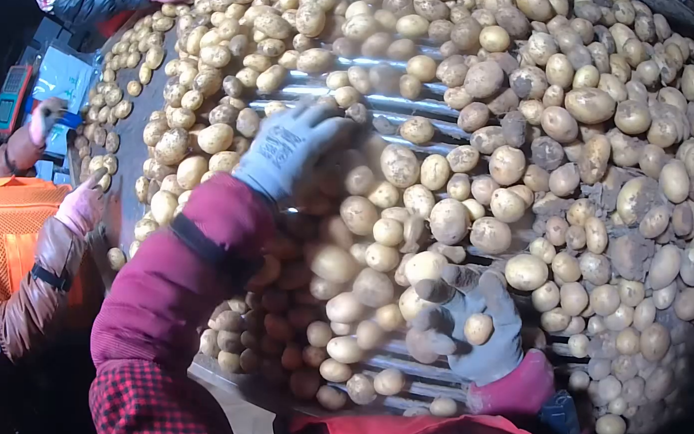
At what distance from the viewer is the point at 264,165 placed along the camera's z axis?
12.05 inches

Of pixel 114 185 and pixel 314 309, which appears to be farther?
pixel 114 185

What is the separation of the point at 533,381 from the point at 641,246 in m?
0.200

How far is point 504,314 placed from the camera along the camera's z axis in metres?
0.254

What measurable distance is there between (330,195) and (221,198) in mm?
152

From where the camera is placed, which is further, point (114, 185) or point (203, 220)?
point (114, 185)

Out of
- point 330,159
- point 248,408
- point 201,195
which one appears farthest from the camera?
point 248,408

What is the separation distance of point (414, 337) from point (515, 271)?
149 millimetres

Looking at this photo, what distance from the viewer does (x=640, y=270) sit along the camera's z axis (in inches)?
8.98

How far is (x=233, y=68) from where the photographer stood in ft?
1.436

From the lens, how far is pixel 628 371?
0.818 ft

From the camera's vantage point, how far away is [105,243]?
1.757 feet

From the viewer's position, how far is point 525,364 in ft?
0.859

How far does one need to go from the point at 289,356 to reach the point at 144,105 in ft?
1.960

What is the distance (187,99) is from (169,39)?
0.341 meters

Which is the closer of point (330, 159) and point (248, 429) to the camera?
point (330, 159)

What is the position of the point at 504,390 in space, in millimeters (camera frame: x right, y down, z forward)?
(161, 186, 257)

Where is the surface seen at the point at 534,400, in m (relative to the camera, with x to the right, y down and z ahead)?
(0.187, 0.194, 0.233)

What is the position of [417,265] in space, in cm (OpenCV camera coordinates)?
(7.7, 5.4, 33.3)

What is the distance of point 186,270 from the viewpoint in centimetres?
24.2

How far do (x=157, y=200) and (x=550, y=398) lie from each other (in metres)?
0.550

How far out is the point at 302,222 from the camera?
387mm

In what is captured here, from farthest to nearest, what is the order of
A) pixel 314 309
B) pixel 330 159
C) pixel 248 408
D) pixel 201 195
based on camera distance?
pixel 248 408
pixel 314 309
pixel 330 159
pixel 201 195
